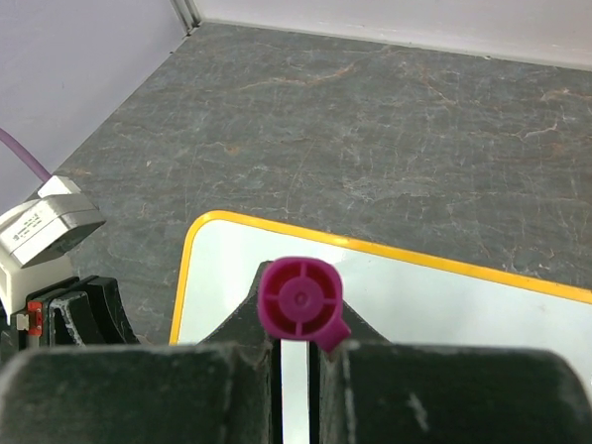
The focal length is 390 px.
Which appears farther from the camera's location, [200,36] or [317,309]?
[200,36]

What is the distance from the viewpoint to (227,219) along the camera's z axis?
236mm

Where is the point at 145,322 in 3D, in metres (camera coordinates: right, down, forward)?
(-0.160, 0.107, 0.411)

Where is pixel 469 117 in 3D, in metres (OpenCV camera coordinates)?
(0.211, -0.127, 0.468)

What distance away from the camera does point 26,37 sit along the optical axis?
569 millimetres

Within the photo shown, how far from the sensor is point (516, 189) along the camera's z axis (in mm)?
400

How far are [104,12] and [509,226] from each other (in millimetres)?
696

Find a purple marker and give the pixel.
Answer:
(300, 301)

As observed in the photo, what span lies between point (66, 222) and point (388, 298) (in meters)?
0.179

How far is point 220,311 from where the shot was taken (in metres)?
0.237

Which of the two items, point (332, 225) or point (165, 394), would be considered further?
point (332, 225)

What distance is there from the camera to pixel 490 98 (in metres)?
0.477

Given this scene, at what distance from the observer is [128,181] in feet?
1.764

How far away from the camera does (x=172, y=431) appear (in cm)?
3.6

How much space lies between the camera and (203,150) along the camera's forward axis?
0.539m

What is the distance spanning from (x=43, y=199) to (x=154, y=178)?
324mm

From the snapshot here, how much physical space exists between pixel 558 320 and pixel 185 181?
44.3cm

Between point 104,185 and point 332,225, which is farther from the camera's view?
point 104,185
